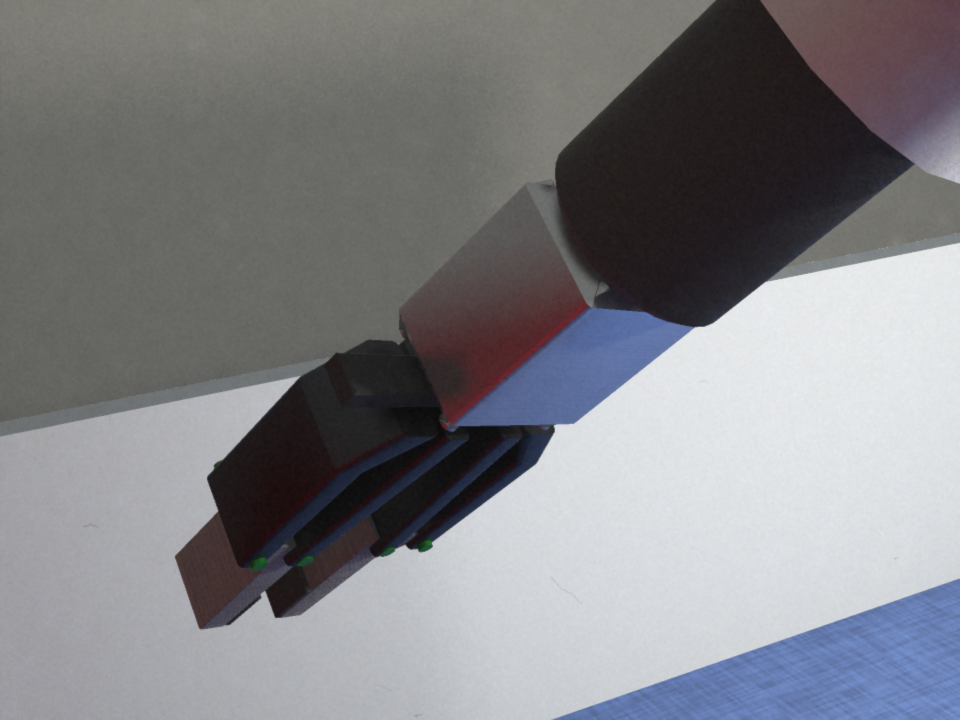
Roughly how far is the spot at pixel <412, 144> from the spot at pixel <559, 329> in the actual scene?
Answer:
2240 mm.
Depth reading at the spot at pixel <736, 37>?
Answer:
258 mm.
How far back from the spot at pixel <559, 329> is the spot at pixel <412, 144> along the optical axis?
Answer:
2202 mm.
